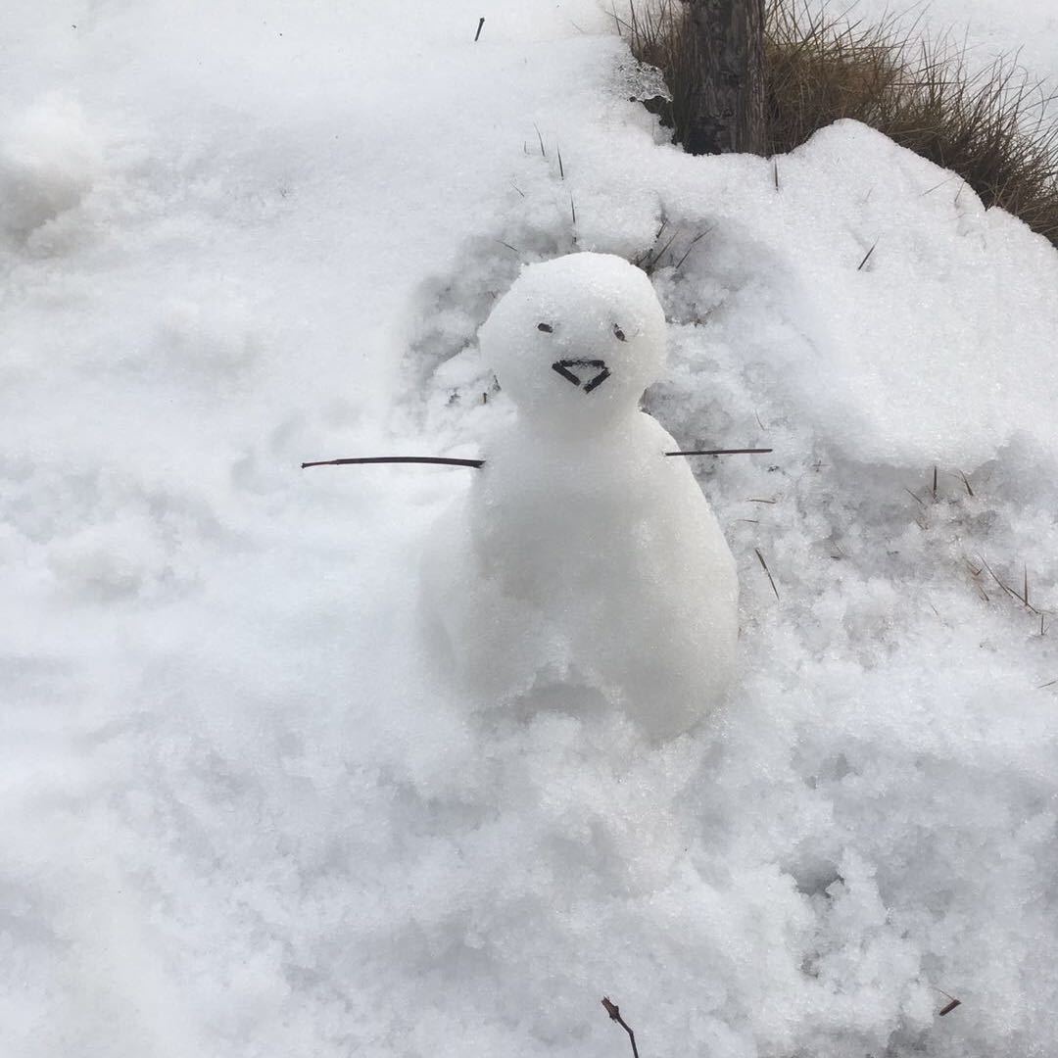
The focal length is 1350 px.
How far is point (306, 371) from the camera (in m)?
1.01
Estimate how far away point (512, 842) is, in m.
0.83
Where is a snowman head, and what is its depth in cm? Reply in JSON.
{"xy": [577, 340], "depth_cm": 69.3}
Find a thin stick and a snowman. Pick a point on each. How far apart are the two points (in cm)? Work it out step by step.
Thin stick: at (397, 460), depth ~ 76.1 cm
Snowman: at (584, 519), depth ~ 74.6 cm
Difference in the image plane ~ 11.1 cm
Depth difference = 76.1 - 74.6 = 1.5 cm
Straight-line distance = sqrt(difference in the image plane**2 + depth difference**2) = sqrt(11.1**2 + 1.5**2) = 11.2 cm
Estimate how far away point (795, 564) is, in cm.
94.9
